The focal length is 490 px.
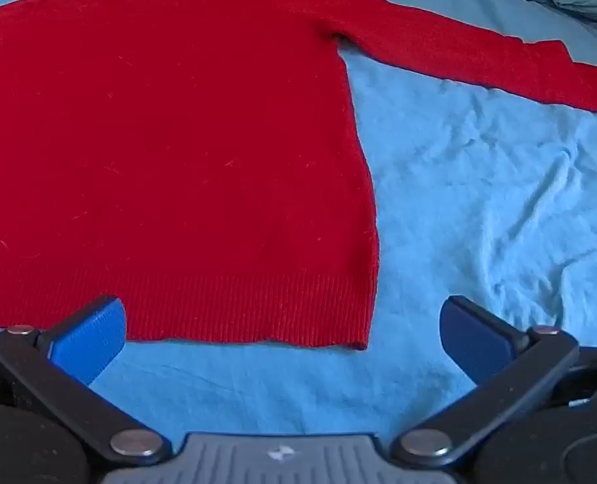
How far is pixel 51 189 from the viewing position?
15.37 inches

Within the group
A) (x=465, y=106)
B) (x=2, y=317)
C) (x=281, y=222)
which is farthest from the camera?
(x=465, y=106)

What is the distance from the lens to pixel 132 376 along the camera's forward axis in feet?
0.970

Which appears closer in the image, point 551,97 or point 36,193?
point 36,193

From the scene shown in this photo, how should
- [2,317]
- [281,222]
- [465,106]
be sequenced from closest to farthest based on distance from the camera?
[2,317] < [281,222] < [465,106]

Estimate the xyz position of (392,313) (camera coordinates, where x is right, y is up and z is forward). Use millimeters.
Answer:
(66, -51, 343)

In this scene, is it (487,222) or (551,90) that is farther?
(551,90)

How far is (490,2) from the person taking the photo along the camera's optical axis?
652mm

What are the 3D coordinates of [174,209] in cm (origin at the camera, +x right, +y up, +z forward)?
(-9.9, 2.5, 38.7)

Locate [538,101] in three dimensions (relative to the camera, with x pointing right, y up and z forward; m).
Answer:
(0.278, 0.156, 0.505)

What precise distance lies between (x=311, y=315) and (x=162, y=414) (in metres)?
0.118

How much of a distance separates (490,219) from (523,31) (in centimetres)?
38.7

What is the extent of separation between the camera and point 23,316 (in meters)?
0.310

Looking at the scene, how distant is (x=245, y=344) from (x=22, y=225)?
0.212 metres

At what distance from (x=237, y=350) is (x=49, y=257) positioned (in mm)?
163

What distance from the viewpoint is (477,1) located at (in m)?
0.673

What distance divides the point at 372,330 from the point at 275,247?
0.313 feet

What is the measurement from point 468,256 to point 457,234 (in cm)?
2.3

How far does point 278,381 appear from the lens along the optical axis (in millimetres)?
305

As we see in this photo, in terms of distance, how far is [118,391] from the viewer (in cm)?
28.7

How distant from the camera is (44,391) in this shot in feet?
0.228

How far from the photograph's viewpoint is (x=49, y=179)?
0.397 meters

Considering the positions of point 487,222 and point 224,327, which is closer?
point 224,327
